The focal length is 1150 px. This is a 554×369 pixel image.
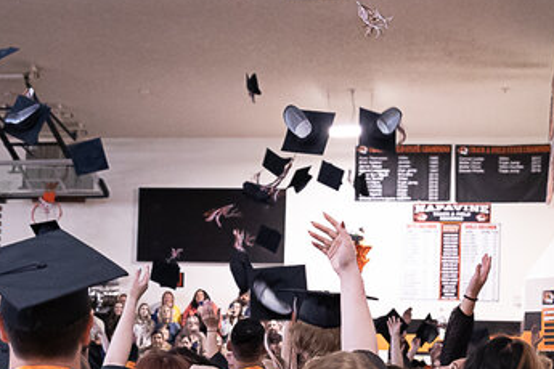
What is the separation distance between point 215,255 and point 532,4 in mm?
7457

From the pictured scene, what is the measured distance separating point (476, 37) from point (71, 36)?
3.87 meters

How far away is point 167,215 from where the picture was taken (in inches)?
646

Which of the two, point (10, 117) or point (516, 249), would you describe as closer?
point (10, 117)

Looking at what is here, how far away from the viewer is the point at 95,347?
5.28 meters

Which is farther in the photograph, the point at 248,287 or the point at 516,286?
the point at 516,286

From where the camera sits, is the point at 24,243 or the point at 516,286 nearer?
the point at 24,243

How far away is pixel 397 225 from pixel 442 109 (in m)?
2.41

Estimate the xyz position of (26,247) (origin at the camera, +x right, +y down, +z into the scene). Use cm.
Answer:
(-50, 13, 227)

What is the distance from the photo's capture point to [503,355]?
2.86 m

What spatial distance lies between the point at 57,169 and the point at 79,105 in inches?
65.7

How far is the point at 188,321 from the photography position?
579 inches

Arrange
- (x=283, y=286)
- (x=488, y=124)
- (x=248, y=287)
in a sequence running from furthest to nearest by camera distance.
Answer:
(x=488, y=124) → (x=248, y=287) → (x=283, y=286)

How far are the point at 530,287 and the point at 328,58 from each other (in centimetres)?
298

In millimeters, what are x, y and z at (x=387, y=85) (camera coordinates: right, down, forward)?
(1214, -1088, 12766)

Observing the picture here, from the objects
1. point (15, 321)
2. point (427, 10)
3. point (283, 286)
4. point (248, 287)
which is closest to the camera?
point (15, 321)

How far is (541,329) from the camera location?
10.8m

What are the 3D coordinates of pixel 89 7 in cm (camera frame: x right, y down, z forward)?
(-168, -159, 1022)

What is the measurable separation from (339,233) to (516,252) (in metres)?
13.0

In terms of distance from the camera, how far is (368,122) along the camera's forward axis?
24.1 feet

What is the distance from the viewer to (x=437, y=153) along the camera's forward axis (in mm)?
15849

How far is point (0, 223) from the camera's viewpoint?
659 inches

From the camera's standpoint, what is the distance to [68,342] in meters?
2.13
